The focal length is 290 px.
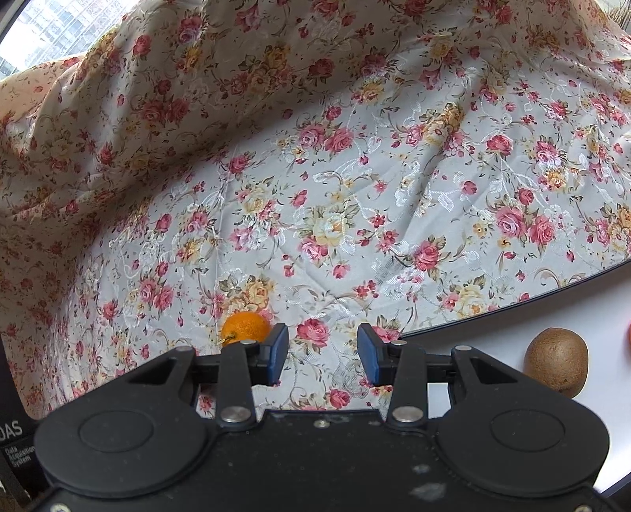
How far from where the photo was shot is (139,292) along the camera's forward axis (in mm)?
290

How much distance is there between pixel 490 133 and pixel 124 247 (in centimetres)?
43.4

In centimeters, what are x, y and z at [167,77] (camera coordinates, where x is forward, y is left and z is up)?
(21.8, 15.4, 17.8)

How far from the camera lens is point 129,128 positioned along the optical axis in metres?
0.238

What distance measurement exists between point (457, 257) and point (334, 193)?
0.385 ft

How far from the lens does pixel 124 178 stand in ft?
0.986

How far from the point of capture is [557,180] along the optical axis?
0.201 m

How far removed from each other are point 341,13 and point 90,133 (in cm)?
30.4

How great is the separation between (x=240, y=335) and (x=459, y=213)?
7.81 inches

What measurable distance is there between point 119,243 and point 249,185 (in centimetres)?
20.2

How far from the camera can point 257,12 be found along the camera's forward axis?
0.185 m

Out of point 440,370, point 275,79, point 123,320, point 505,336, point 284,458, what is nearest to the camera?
point 284,458

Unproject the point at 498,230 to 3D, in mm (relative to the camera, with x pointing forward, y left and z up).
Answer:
(210, -142, 23)

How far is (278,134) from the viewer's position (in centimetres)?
28.6

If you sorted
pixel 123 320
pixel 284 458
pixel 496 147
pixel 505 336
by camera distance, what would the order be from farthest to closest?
pixel 123 320 → pixel 496 147 → pixel 505 336 → pixel 284 458

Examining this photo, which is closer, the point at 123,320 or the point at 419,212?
the point at 419,212

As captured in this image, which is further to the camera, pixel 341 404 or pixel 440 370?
pixel 341 404

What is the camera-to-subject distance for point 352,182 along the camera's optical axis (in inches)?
9.88

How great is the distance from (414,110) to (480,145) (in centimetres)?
7.1

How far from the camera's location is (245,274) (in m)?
0.258

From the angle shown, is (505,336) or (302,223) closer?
(505,336)

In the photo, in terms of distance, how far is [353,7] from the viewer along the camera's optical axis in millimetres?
190

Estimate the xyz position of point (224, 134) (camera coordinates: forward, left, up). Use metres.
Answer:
(0.311, 0.117, 0.146)
